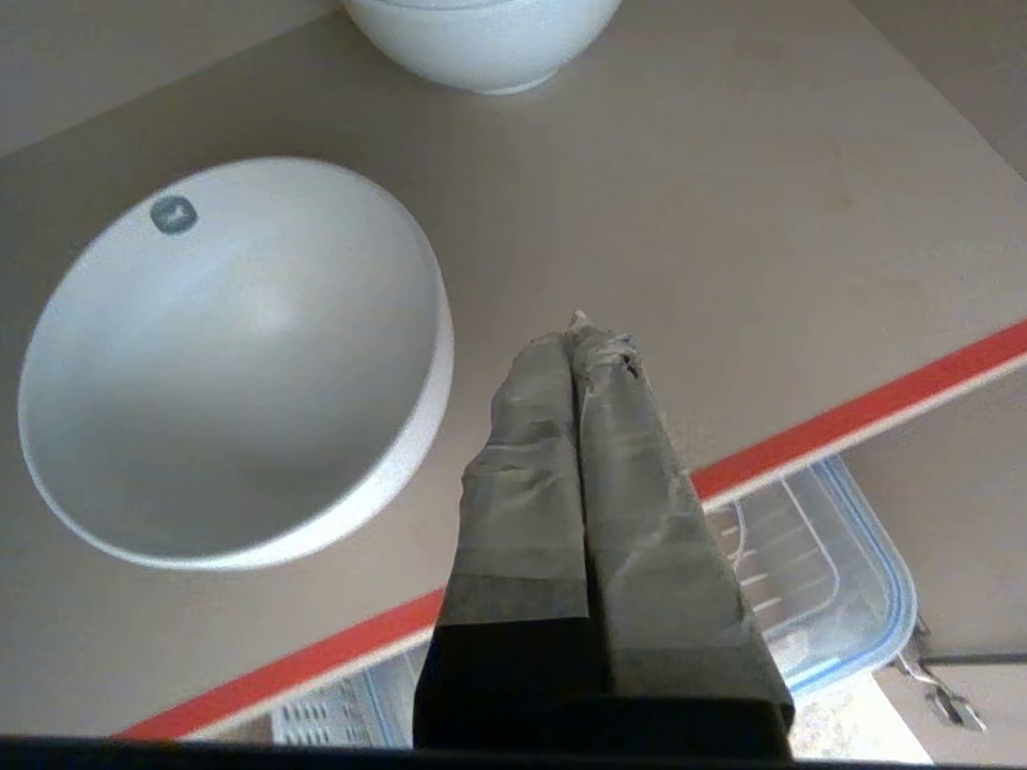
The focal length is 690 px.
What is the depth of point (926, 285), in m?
0.22
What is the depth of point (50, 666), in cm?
21.7
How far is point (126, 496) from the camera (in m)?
0.18
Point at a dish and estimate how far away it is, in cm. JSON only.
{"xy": [232, 363], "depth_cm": 22.1}
